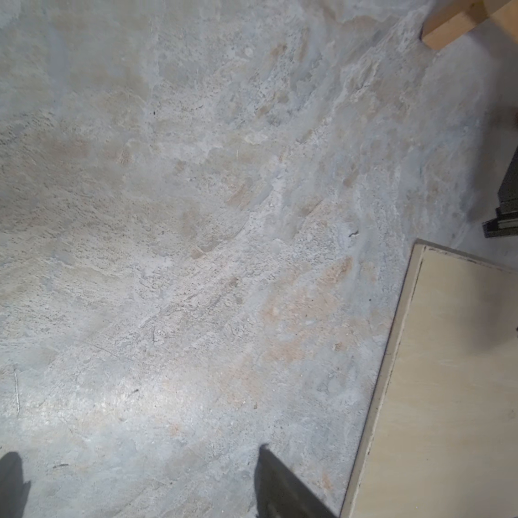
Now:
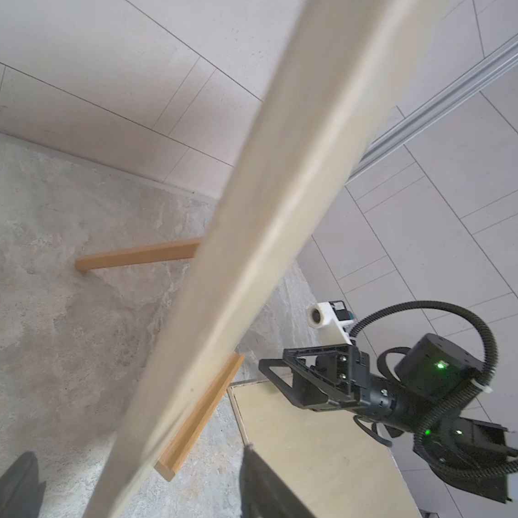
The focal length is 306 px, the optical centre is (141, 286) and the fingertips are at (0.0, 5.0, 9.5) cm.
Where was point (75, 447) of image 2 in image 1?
[142, 217]
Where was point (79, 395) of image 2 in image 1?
[174, 136]
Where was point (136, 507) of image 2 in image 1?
[203, 336]
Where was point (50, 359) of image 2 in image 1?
[141, 40]
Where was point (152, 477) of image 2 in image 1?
[239, 311]
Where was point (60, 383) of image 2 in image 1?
[148, 98]
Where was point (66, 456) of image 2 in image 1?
[124, 223]
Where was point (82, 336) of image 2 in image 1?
[215, 23]
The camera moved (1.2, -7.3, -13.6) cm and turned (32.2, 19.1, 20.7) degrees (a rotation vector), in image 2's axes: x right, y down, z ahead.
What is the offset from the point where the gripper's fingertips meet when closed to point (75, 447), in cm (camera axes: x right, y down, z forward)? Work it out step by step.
In image 1: (142, 217)
Lens distortion: small
With the camera's turn undone = (142, 217) rotated by (-32.2, -19.1, -20.7) degrees = (40, 419)
Parallax in x = 40 - 75 = -35 px
Pixels from centre = 40 - 141 = -101 px
Depth = (focal length × move right - pixels from centre × move ahead) / parallax = (306 × 1.2 - (-101) × (-13.6)) / (-35) = (367.2 - 1373.6) / (-35) = -1006.4 / (-35) = 28.8 cm
Right of the camera ≈ -6.0 cm
Down from the camera ≈ 14.1 cm
Offset = (right, down, depth) - fingertips = (-6.0, 14.1, 28.8) - (0.0, 5.0, 9.5) = (-6.0, 9.1, 19.3) cm
Between the fingers? no
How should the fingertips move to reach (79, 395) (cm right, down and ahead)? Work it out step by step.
In image 1: (174, 136)
Lens distortion: small, but non-square pixels can throw off triangulation
Estimated depth ≈ 31.5 cm
Right of the camera ≈ -6.3 cm
Down from the camera ≈ 10.4 cm
Offset = (right, down, depth) - fingertips = (-6.3, 10.4, 31.5) - (0.0, 5.0, 9.5) = (-6.3, 5.4, 22.0) cm
Between the fingers? no
